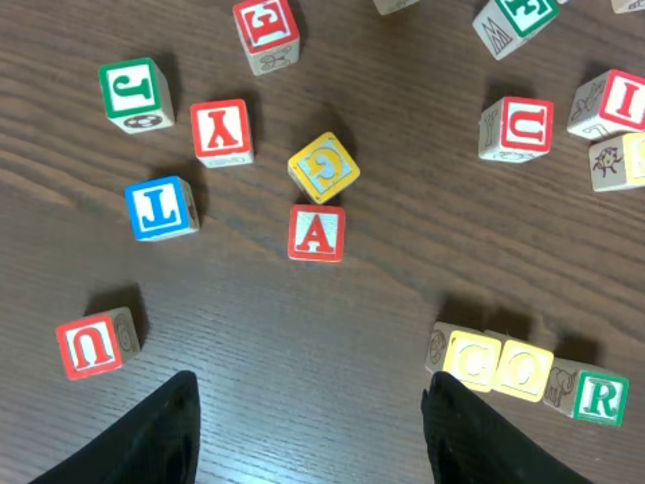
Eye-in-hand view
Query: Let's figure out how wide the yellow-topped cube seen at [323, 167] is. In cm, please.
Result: 3.2
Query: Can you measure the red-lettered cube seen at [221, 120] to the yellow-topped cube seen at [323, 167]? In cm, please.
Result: 6.1
